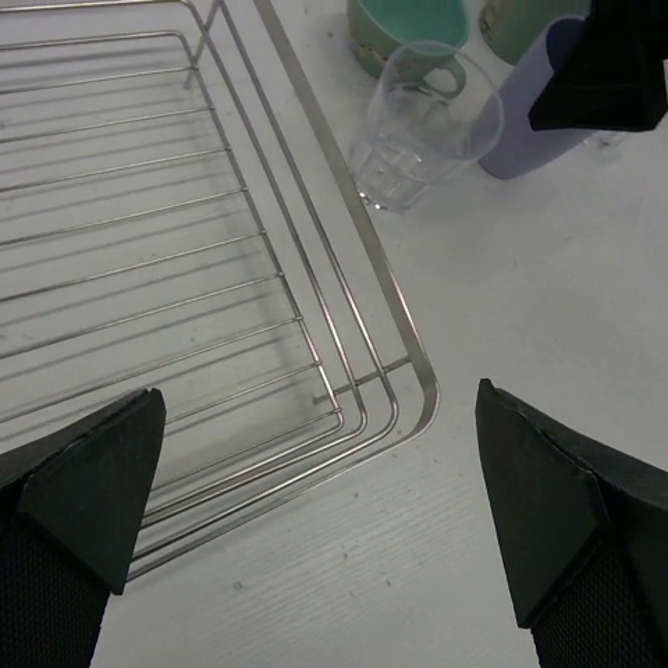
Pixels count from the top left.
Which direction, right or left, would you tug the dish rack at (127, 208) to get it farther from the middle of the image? left
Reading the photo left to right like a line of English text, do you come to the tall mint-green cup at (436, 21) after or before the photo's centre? after
